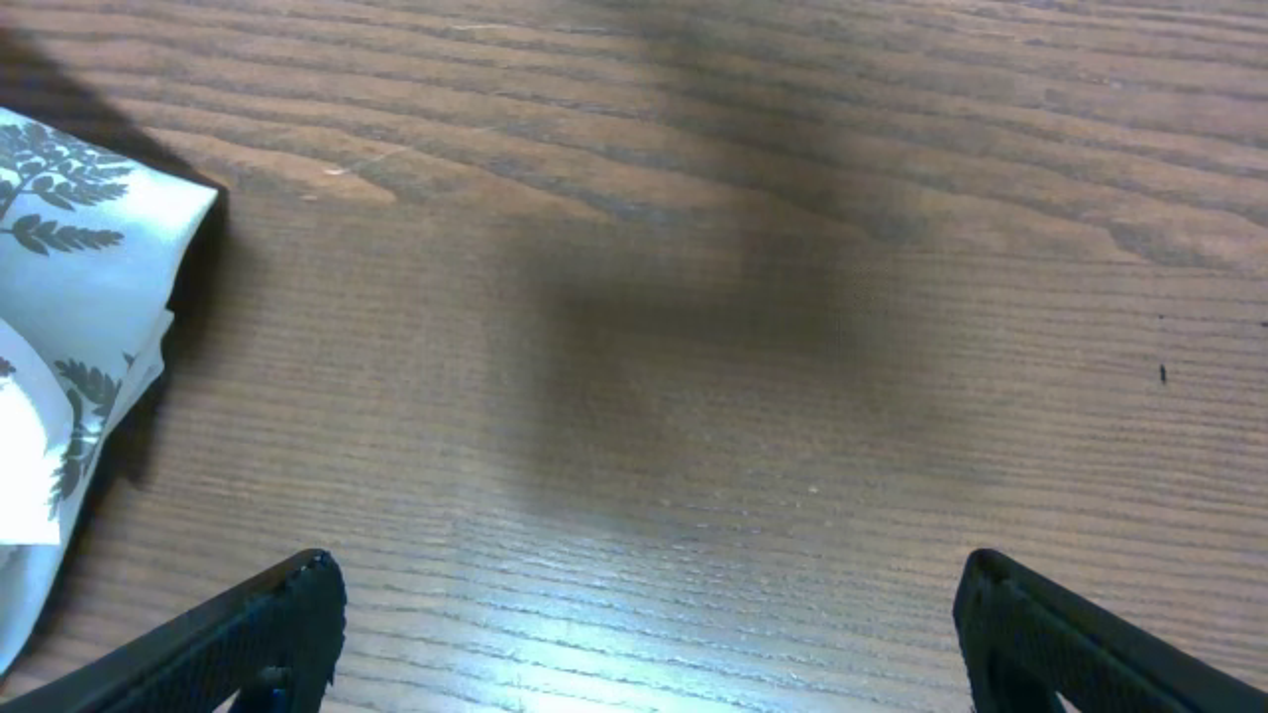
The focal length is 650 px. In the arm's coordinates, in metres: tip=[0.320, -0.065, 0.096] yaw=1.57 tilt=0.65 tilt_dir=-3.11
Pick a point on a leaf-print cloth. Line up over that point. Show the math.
Leaf-print cloth: pixel (100, 216)
Spot straight below the gripper: (644, 531)
Error right in the picture ≈ -0.165 m
Error up in the picture ≈ 0.091 m
Picture right, in the arm's axes = (cos(yaw), sin(yaw)) = (cos(1.57), sin(1.57)) = (0.001, 1.000)
Picture up, in the arm's axes = (-sin(yaw), cos(yaw)) = (-1.000, 0.001)
Move = error right × picture right + error up × picture up = -0.165 × (0.001, 1.000) + 0.091 × (-1.000, 0.001) = (-0.091, -0.165) m
New position = tip + move = (0.320, -0.065) + (-0.091, -0.165) = (0.229, -0.230) m
Distance to move = √((-0.091)² + (-0.165)²) = 0.188 m
Lined up before moving (within 0.02 m)? 0.188 ≥ 0.02, so no
